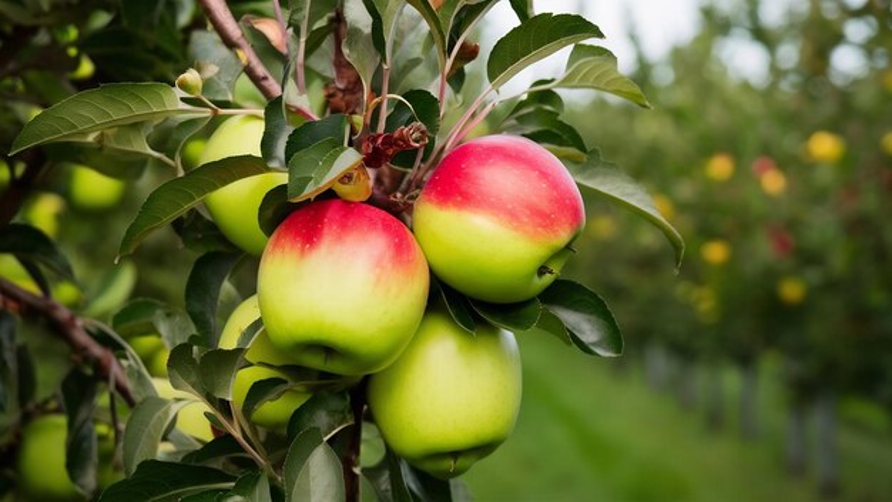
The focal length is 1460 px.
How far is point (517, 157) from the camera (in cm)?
66.4
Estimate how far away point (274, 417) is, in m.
0.70
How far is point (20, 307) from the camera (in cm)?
86.6
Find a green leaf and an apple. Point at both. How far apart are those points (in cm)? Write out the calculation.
Green leaf: pixel (100, 113), depth ≈ 63.9 cm
Apple: pixel (342, 287), depth ≈ 62.4 cm
Offset in the image plane ≈ 13.1 cm
Depth offset = 63.9 − 62.4 = 1.5 cm
Distance = √(offset in the image plane² + depth offset²) = √(13.1² + 1.5²) = 13.2 cm
